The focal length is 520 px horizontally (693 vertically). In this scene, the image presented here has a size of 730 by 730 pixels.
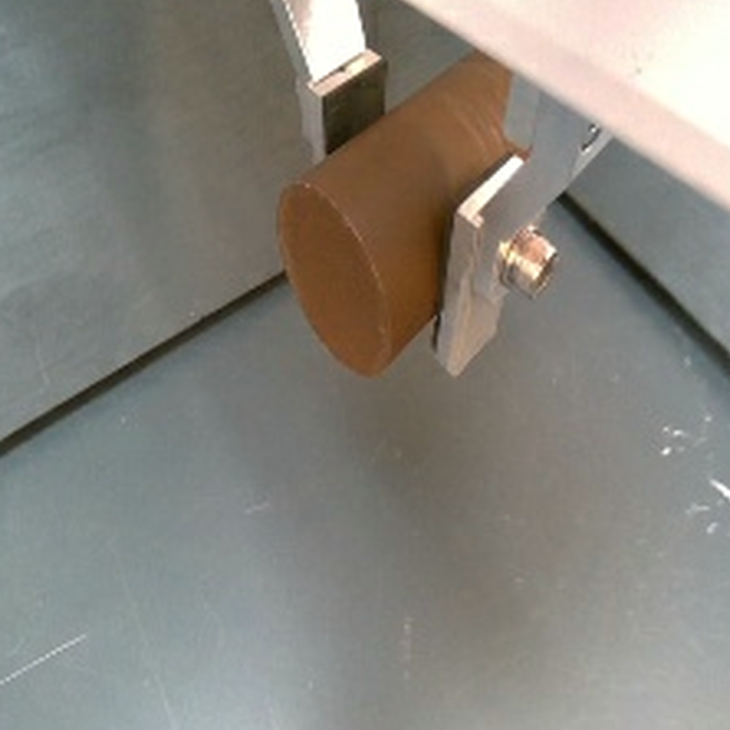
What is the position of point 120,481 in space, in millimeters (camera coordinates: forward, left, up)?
(201, 96, -35)

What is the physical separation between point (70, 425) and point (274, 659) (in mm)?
114

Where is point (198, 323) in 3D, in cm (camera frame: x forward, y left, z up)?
(23.8, 7.6, 1.4)

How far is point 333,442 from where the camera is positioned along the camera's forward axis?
0.696ft

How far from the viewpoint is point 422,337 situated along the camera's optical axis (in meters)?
0.238

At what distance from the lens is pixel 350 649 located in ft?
0.576

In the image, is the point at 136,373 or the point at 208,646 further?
the point at 136,373

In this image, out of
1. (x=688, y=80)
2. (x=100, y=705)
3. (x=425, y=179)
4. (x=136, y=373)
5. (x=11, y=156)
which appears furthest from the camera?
(x=136, y=373)

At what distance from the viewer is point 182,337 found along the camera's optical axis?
0.234m

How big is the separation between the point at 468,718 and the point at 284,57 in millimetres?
215

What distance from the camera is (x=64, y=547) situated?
189mm

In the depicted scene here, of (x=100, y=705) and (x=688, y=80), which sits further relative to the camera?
(x=100, y=705)

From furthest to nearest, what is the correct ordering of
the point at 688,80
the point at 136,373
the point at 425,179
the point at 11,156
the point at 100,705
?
the point at 136,373 > the point at 11,156 > the point at 100,705 > the point at 425,179 > the point at 688,80

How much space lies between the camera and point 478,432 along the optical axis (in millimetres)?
216

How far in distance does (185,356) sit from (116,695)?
0.345 feet

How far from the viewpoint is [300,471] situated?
0.206 meters

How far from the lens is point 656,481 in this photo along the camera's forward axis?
0.682 feet

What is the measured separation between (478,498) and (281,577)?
79 mm

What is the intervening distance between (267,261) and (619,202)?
0.176m

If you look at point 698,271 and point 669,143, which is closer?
point 669,143

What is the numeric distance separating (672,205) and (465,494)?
150 millimetres

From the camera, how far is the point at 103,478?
202 mm

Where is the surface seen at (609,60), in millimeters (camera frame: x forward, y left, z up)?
(66, -32, 29)
